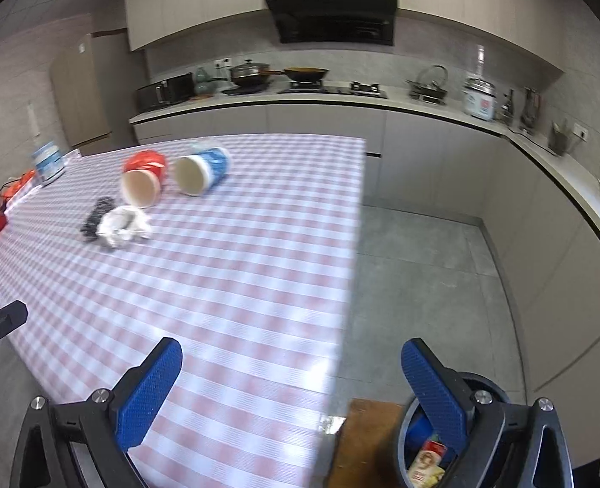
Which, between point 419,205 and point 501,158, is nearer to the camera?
point 501,158

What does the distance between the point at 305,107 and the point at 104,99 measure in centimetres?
176.6

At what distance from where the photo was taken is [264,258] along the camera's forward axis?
278 millimetres

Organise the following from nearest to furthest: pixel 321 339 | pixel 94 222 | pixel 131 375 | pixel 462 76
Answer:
pixel 131 375
pixel 321 339
pixel 94 222
pixel 462 76

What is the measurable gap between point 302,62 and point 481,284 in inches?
82.36

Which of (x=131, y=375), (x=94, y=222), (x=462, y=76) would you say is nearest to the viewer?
(x=131, y=375)

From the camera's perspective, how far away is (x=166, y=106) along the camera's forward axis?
1.846 m

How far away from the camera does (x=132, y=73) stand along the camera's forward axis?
175.3cm

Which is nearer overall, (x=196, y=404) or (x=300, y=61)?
(x=196, y=404)

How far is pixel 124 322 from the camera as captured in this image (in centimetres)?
21.5

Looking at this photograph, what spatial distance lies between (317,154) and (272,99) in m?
1.330

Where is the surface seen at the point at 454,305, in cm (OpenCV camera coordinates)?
(85.1, 31.8, 122.2)

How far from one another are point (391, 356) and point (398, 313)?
24.1 cm

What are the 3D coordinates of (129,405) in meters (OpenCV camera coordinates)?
(-0.052, 0.048, 0.056)

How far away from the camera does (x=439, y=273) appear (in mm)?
1401

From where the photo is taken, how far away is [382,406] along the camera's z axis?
1.692 feet

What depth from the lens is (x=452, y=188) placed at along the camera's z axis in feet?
5.285

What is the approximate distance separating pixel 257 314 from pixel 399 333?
1.098m

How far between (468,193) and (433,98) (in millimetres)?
722

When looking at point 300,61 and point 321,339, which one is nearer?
point 321,339

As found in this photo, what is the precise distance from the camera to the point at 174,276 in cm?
26.2

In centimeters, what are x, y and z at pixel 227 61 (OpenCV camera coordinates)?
(-62.8, -165.1, 186.1)

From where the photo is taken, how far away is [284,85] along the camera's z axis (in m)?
1.831
